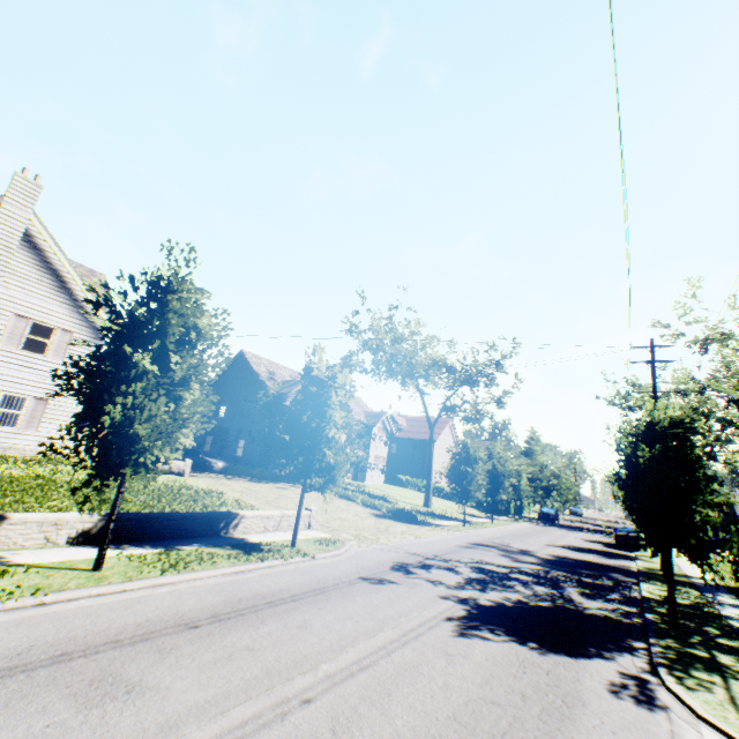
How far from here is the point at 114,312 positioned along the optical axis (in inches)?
334

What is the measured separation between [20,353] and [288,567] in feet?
54.2

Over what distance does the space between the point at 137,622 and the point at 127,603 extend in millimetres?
931

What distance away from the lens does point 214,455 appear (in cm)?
3083

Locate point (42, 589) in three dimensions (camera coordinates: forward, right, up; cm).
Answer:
(672, -596, -400)

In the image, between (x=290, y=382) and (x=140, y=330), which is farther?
(x=290, y=382)

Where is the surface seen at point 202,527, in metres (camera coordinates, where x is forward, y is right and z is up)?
(12.54, -5.66, -5.35)

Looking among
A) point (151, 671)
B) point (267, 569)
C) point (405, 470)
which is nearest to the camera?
point (151, 671)

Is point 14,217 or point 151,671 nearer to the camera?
point 151,671

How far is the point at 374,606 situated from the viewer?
8.55 metres

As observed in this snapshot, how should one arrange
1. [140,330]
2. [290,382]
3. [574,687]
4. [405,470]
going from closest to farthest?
[574,687] → [140,330] → [290,382] → [405,470]

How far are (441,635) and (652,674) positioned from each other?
4.08 metres

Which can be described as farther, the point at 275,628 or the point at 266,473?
the point at 266,473

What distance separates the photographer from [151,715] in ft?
13.8

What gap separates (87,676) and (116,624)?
61.1 inches

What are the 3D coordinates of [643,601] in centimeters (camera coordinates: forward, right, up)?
(1243, 923, -779)

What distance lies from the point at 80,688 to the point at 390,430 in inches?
1765

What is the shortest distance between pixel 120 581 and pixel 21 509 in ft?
24.3

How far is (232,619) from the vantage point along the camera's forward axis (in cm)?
688

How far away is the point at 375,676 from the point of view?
5664 mm

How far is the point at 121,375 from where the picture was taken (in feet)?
27.0

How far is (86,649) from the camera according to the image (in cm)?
528

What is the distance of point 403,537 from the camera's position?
60.0 ft
